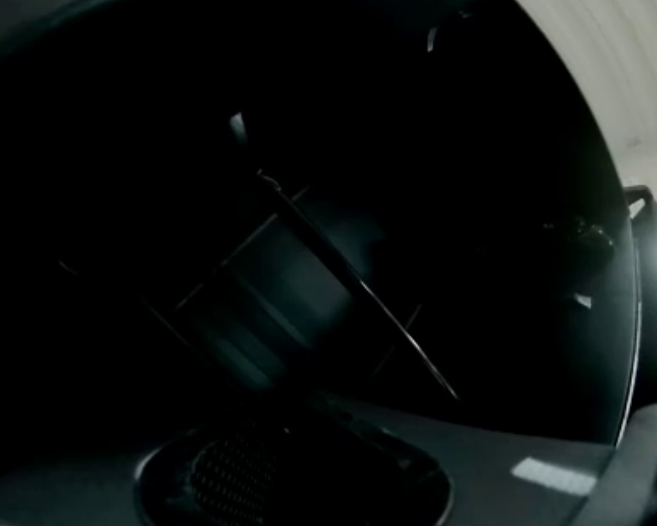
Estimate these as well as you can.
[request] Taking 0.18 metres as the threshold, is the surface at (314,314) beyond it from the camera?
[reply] Yes
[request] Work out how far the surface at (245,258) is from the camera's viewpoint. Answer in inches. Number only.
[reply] 12
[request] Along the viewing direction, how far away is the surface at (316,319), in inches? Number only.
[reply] 14
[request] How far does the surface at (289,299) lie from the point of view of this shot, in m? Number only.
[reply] 0.34
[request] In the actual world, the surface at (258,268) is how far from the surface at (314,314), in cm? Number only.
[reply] 10
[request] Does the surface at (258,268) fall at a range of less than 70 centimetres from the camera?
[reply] Yes
